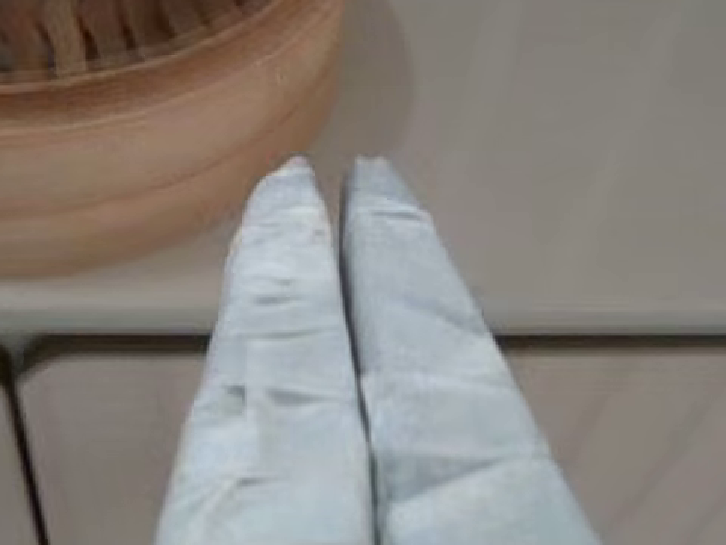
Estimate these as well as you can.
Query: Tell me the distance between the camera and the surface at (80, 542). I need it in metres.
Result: 0.43
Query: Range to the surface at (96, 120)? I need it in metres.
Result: 0.28
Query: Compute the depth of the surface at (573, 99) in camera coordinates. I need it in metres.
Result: 0.43
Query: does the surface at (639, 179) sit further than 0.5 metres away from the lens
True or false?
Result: false
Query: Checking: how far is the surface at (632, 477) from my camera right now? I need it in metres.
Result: 0.44
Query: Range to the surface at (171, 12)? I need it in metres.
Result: 0.38
